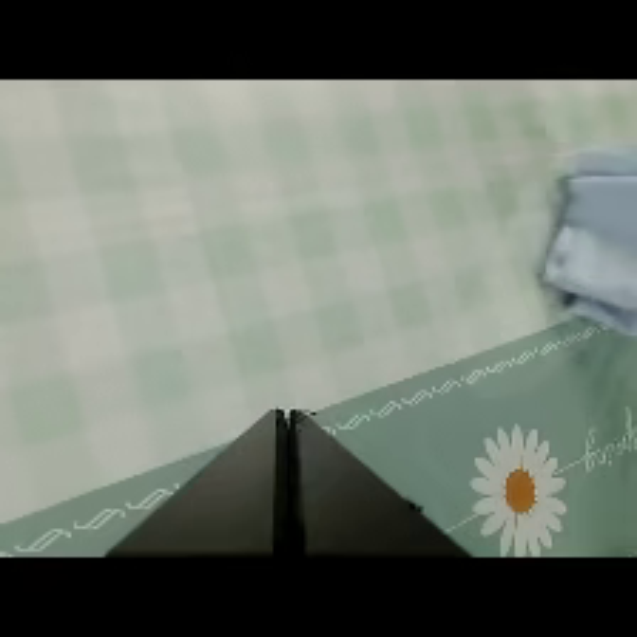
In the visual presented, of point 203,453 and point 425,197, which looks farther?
point 425,197

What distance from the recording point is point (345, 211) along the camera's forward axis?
1.885 feet

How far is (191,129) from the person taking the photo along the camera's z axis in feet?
1.70

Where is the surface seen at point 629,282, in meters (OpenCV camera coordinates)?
(0.326, -0.045, 0.668)

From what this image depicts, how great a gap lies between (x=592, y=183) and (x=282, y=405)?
40.6 centimetres

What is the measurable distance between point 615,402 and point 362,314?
32.4 cm

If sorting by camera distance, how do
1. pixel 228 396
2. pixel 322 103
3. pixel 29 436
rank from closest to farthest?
pixel 29 436, pixel 228 396, pixel 322 103

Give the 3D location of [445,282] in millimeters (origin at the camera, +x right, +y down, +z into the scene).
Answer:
(134, -42, 616)

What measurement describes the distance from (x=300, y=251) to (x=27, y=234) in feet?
0.67

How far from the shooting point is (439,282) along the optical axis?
0.61 meters

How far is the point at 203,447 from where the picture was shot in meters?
0.48

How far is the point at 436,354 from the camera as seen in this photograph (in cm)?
59.7

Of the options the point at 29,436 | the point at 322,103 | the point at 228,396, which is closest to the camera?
the point at 29,436

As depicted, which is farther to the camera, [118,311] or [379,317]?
[379,317]

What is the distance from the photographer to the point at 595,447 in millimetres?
681

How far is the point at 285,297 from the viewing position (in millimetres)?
531

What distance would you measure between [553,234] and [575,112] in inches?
6.21

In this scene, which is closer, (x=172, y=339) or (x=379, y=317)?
(x=172, y=339)

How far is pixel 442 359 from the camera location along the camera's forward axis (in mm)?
599

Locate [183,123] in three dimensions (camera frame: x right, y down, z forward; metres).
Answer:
(-0.085, -0.155, 0.515)

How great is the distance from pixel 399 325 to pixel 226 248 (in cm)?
16.6

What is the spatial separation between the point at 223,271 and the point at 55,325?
128 millimetres

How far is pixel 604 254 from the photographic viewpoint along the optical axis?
68.6 centimetres
